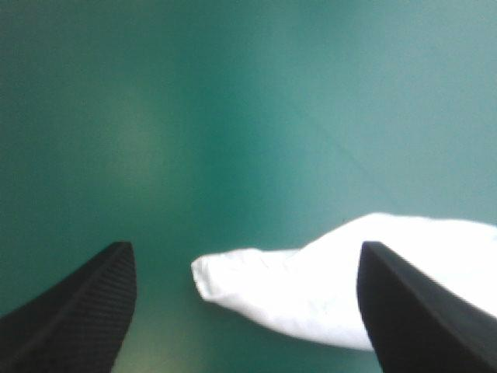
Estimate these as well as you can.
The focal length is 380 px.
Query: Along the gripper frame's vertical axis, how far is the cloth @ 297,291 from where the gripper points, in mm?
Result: It's 84mm down.
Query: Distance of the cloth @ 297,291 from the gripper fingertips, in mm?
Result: About 130mm straight-line.
